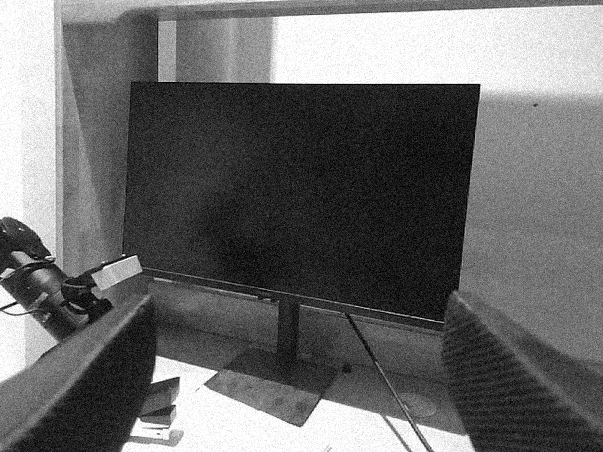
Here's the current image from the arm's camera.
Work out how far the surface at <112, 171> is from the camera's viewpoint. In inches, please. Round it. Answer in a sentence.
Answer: From the lens, the surface at <112, 171> is about 33 inches away.
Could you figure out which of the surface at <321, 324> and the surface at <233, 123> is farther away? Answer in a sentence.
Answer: When the surface at <321, 324> and the surface at <233, 123> are compared by camera distance, the farther is the surface at <321, 324>.
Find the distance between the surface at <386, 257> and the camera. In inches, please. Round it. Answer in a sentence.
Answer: The camera sees the surface at <386, 257> at a depth of 25 inches.
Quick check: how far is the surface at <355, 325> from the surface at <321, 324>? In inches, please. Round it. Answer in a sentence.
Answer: The actual distance between the surface at <355, 325> and the surface at <321, 324> is close to 5 inches.
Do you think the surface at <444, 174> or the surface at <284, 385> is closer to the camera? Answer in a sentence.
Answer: Looking at the surface at <444, 174> and the surface at <284, 385>, the camera sits closer to the surface at <444, 174>.
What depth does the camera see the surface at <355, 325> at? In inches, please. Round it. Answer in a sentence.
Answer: The distance between the lens and the surface at <355, 325> is 30 inches.
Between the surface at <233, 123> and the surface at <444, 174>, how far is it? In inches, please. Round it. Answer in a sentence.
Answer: Measured in 3D, the distance from the surface at <444, 174> to the surface at <233, 123> is 13 inches.
